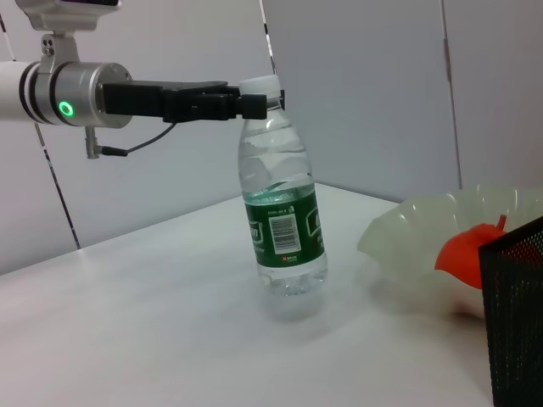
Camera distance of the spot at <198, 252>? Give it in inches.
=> around 27.5 inches
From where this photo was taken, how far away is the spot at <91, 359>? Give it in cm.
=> around 48.2 centimetres
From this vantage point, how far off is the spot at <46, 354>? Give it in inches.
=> around 20.0 inches
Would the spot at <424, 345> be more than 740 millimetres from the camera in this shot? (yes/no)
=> no
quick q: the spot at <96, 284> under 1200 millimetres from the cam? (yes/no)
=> yes
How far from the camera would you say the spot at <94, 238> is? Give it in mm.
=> around 834 millimetres
